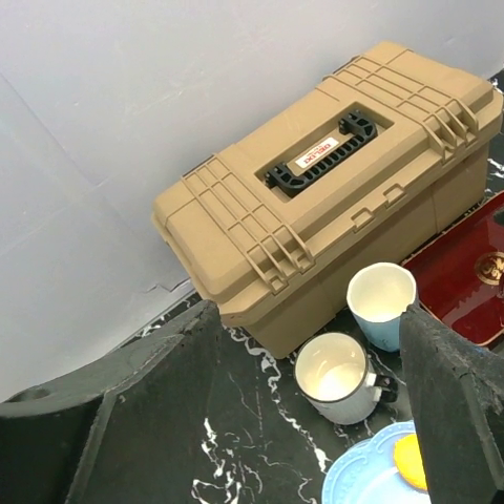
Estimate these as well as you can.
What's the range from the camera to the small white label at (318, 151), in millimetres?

About 582 mm from the camera.

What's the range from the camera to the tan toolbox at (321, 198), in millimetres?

About 508 mm from the camera.

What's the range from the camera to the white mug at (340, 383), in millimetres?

About 512 mm from the camera.

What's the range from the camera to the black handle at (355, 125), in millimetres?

About 568 mm from the camera.

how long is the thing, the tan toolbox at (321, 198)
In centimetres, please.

Approximately 42.0 cm.

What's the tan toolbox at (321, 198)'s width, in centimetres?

I'd put it at 26.2 cm.

